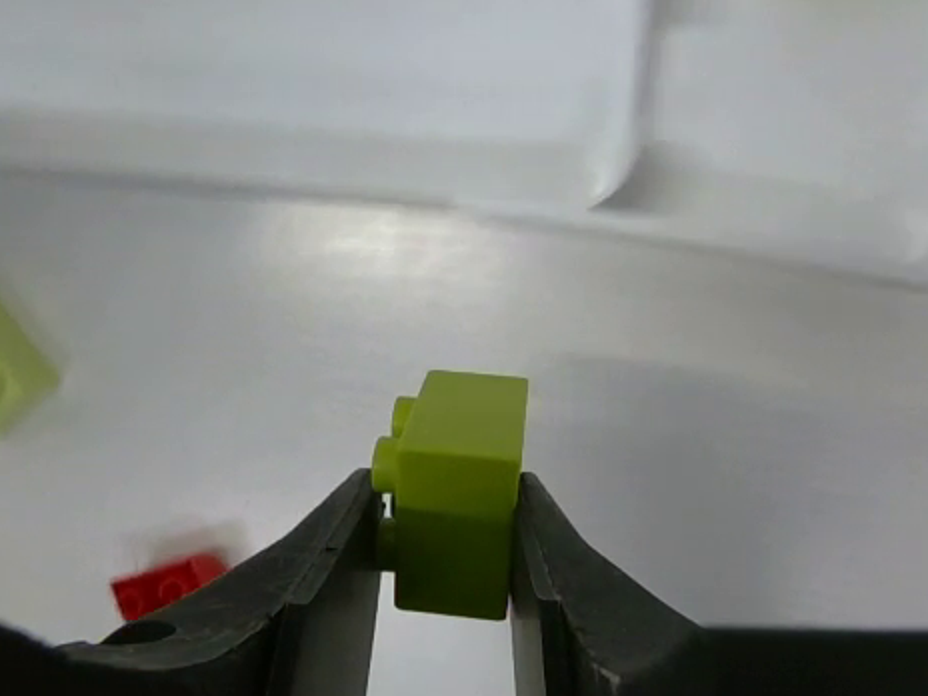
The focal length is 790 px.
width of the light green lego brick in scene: 2.3 centimeters.
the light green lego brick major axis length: 4.2 centimeters.
